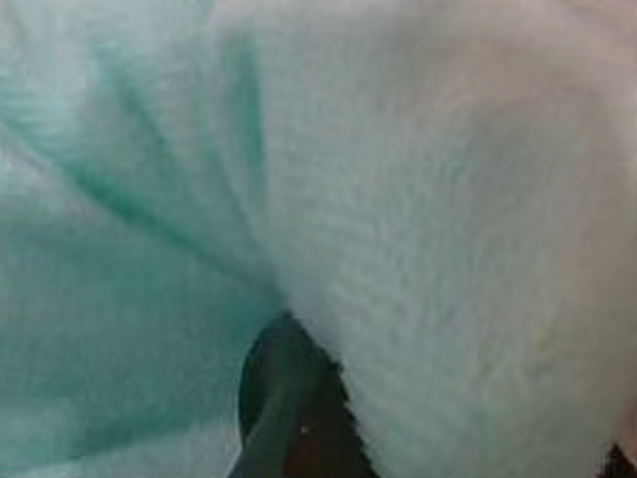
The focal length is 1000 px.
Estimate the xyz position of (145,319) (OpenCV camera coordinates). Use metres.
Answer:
(-0.019, 0.009, 0.107)

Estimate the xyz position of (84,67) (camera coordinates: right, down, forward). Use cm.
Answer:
(-2.5, -1.8, 10.8)

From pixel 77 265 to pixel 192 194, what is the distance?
0.054 ft

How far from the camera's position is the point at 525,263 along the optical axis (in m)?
0.064

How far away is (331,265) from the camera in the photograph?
7.0 centimetres

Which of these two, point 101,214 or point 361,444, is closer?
point 361,444

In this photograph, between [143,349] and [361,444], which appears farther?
[143,349]

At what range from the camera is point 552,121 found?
7.0 cm

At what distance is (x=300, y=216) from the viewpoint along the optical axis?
75mm

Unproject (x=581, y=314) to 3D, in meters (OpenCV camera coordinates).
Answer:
(0.017, 0.005, 0.063)

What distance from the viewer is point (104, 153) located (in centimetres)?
10.6

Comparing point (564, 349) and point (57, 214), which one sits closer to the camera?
point (564, 349)

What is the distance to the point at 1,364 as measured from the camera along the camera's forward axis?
108 millimetres

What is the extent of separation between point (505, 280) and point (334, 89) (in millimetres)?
23

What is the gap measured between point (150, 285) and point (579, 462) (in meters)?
0.058

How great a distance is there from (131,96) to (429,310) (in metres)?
0.052

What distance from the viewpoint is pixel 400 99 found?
0.242 ft

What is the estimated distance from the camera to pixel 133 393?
0.109 metres

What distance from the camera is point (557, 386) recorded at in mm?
61

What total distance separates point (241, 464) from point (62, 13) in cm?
6.5

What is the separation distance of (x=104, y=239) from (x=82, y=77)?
0.017 meters
